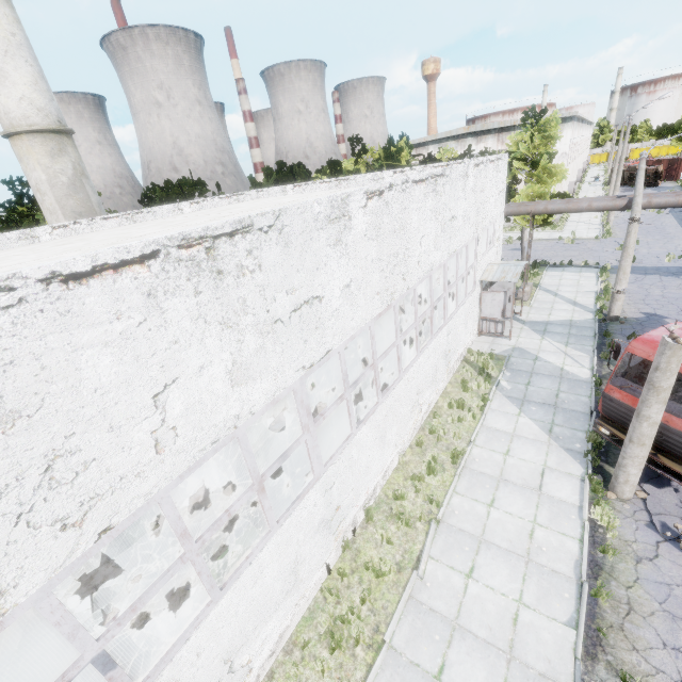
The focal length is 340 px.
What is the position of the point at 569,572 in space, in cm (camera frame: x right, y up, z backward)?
(494, -500, -736)

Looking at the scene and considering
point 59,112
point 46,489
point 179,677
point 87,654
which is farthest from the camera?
point 59,112

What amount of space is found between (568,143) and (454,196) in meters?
31.0

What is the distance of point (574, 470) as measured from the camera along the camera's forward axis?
31.4 feet

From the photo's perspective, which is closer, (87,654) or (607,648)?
(87,654)

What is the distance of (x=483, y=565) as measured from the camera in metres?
7.73

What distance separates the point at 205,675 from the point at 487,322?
16255 mm

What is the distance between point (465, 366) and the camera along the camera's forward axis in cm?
1502

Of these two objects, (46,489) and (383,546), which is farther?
(383,546)

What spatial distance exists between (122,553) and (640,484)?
13.8 meters

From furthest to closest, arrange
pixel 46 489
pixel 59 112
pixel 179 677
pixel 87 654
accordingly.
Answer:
pixel 59 112, pixel 179 677, pixel 87 654, pixel 46 489

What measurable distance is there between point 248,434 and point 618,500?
37.1 feet

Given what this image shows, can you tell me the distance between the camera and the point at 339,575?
26.1ft

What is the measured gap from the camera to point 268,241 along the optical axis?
16.5ft

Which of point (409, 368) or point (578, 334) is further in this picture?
point (578, 334)

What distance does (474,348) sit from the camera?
16188 mm

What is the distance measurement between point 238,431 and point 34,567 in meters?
2.47

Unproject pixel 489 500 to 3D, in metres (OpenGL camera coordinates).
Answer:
(3.98, -4.27, -9.14)

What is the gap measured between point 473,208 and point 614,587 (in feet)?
40.0

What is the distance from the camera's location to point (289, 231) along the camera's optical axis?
5363 mm

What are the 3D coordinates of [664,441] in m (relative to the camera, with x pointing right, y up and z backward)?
(7.38, -2.30, -7.78)

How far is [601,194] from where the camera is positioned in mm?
49750

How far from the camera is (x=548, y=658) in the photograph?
6.16 metres
